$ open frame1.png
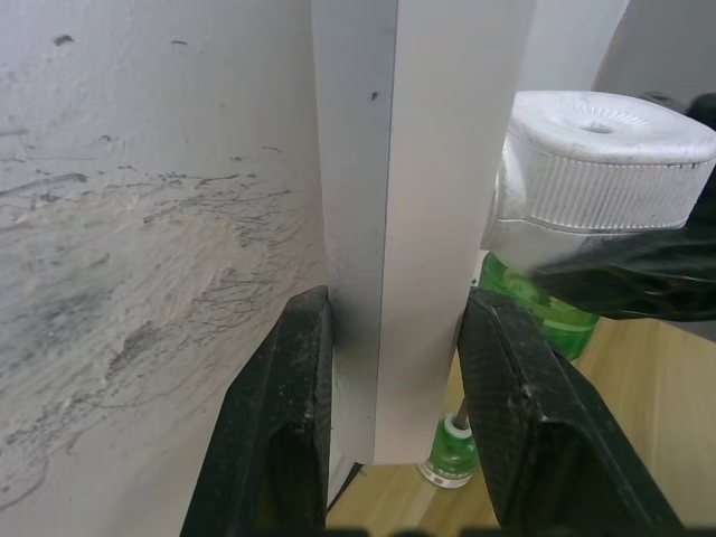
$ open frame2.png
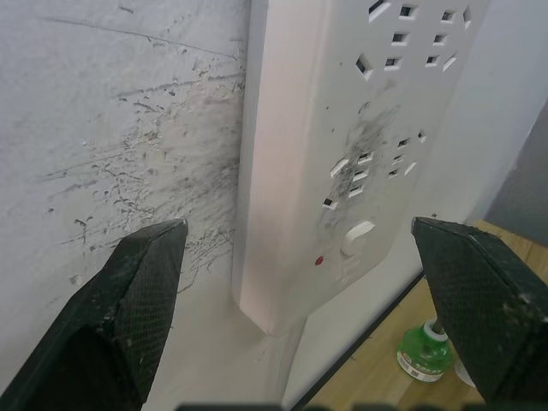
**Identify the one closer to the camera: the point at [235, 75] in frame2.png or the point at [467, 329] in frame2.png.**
the point at [467, 329] in frame2.png

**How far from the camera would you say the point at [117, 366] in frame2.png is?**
2.5 in

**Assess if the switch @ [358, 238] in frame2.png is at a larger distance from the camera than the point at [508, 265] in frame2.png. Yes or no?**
yes

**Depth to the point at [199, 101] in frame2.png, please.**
3.8 in

